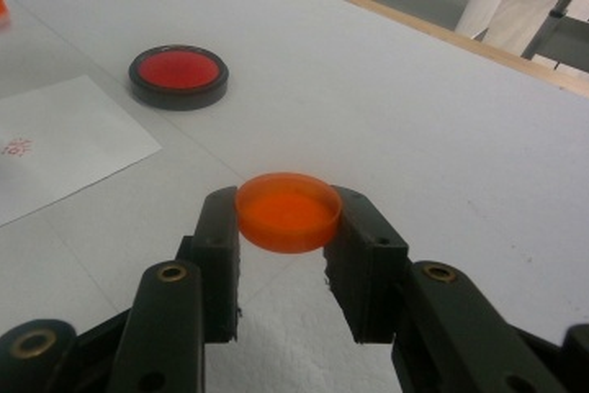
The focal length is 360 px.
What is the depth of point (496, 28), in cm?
199.9
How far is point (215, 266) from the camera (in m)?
0.064
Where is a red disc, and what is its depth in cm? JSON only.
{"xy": [175, 69], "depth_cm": 24.9}
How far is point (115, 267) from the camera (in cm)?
15.5
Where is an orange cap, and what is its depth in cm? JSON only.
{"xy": [283, 233], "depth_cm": 7.5}
